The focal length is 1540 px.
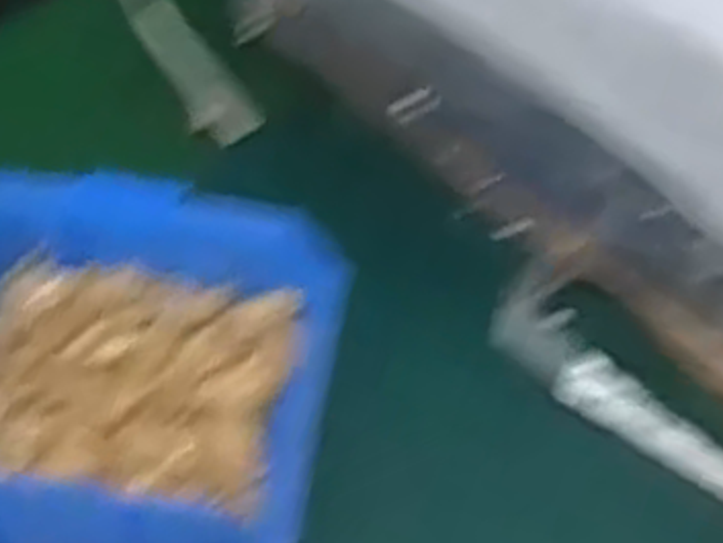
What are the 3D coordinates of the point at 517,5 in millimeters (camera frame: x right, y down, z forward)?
(53, -91, 526)

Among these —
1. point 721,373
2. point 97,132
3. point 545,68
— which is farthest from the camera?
point 97,132

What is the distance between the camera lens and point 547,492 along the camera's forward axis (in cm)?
56.1

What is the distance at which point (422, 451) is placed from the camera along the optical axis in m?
0.564

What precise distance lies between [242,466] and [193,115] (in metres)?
0.205

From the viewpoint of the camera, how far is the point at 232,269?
56.8 centimetres

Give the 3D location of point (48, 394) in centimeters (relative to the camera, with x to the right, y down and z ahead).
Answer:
(-11.2, 4.4, 55.3)

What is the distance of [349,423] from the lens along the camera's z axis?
1.863ft

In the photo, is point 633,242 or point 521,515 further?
point 633,242

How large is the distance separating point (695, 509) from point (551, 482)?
51 mm

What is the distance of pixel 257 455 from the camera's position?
1.755 feet

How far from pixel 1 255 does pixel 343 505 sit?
153 mm

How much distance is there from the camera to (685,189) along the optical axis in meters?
0.501

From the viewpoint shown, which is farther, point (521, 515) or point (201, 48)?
point (201, 48)

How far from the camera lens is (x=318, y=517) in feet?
1.784

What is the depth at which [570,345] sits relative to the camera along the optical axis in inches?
23.37

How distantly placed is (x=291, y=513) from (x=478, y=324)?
0.138 m

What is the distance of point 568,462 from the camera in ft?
1.864

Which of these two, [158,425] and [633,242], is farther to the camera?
[633,242]

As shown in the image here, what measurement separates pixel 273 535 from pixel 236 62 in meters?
0.279

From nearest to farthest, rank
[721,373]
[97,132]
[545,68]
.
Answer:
1. [545,68]
2. [721,373]
3. [97,132]

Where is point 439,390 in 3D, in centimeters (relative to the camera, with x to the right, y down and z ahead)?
(2.9, 4.4, 58.1)

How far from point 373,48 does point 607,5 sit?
151mm
